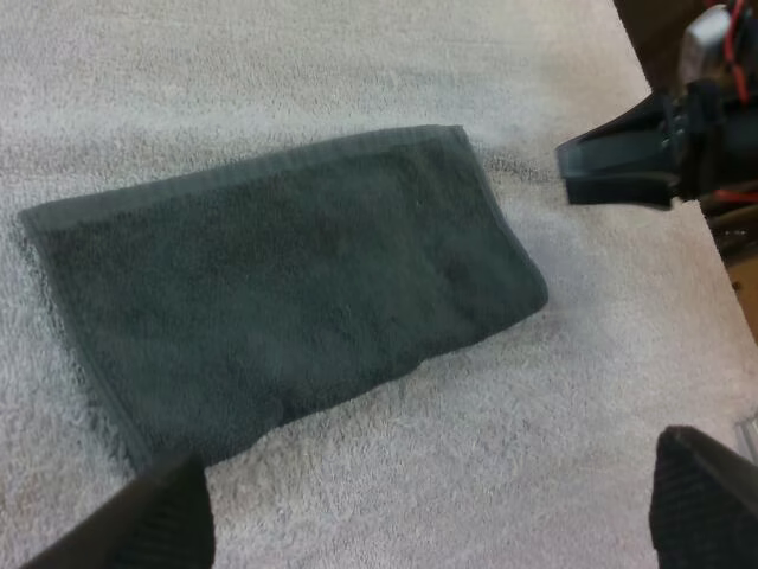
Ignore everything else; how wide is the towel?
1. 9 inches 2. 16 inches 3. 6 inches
3.
